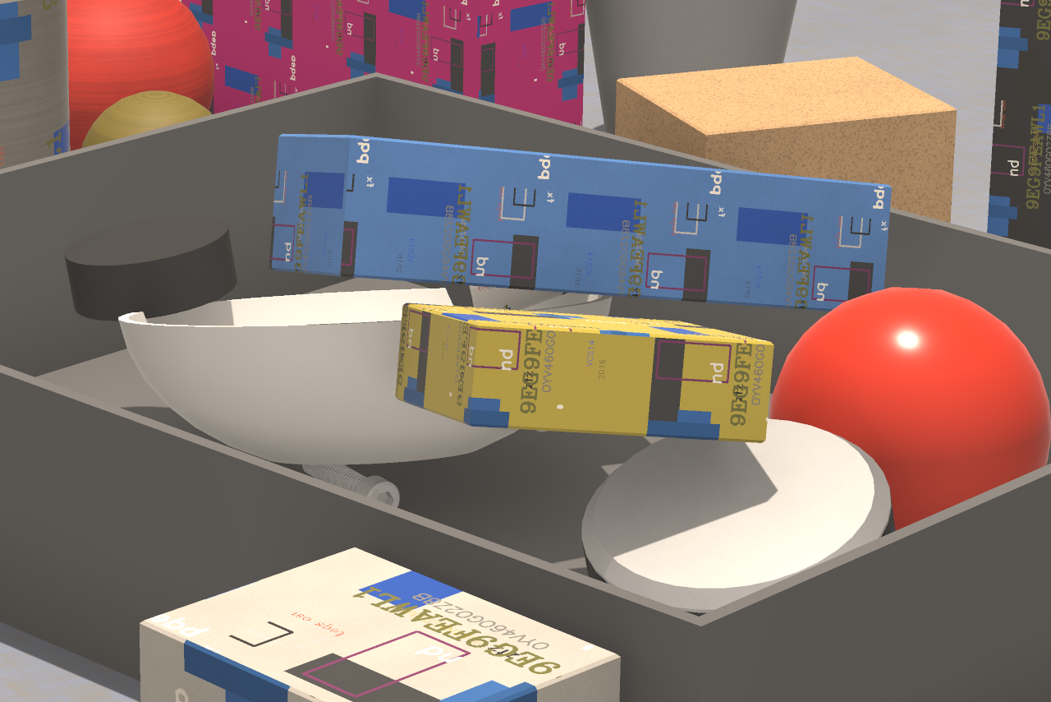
Query: Which lies at a shorter distance from the camera: the cap seen at column 151, row 267 or point column 665, row 16? Use a full sentence.
Result: Measured from the camera, the closer of the cap seen at column 151, row 267 and point column 665, row 16 is the cap seen at column 151, row 267.
Query: Does the gap between the lens and point column 652, row 287 exceed 500 mm?
Result: Yes
Query: How far does the camera sit from the box seen at column 573, row 223? I need it in millimeters. Use a full sentence.
Result: The image puts the box seen at column 573, row 223 at a depth of 1109 mm.
Query: Using depth, how far is the box seen at column 573, row 223 from the cap seen at column 151, row 267? I need it in millimeters. Use a full sentence.
Result: Taking depth into account, the box seen at column 573, row 223 and the cap seen at column 151, row 267 are 146 mm apart.
Query: Say the depth of the bowl seen at column 306, row 375. I need it in millimeters. Use a full sentence.
Result: The range from the camera to the bowl seen at column 306, row 375 is 1098 mm.
